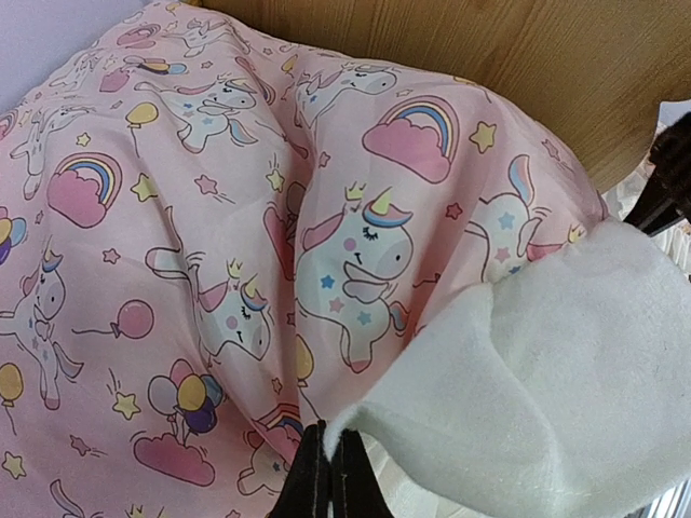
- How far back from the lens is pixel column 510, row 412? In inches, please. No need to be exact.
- about 3 inches
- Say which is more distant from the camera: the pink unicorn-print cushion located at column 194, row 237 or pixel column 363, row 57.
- pixel column 363, row 57
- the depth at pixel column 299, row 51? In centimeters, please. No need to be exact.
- about 22 centimeters
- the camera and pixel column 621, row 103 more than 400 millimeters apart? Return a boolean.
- false
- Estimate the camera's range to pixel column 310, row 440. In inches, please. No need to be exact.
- about 3 inches
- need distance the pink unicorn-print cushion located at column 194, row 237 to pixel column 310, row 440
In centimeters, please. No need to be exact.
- about 9 centimeters
